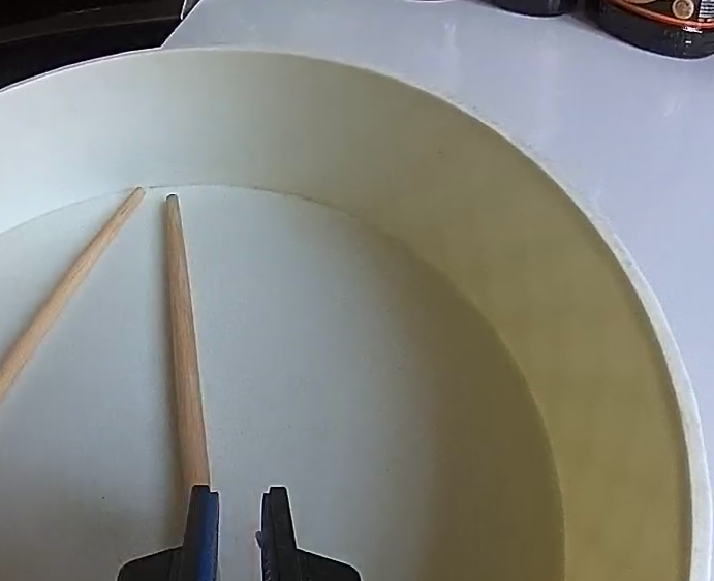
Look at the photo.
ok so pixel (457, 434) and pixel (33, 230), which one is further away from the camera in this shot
Pixel (33, 230).
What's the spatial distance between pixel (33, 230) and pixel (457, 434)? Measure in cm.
17.9 cm.
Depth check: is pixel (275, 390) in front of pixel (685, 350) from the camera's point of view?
Yes.
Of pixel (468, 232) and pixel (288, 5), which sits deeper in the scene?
Pixel (288, 5).
